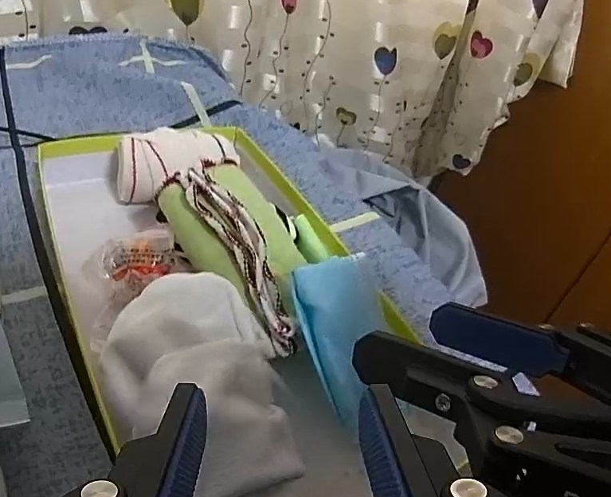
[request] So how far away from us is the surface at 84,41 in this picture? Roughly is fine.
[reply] ~47 cm
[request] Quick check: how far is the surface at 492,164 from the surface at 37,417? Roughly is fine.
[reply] ~95 cm
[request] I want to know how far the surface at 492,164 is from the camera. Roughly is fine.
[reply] ~95 cm
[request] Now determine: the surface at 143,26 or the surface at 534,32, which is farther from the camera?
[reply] The surface at 534,32
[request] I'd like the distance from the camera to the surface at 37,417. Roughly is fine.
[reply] ~19 cm
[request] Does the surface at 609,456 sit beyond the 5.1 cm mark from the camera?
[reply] Yes
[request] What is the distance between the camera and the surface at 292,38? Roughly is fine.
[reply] ~68 cm
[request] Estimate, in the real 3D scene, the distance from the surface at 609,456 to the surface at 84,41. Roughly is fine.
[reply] ~57 cm
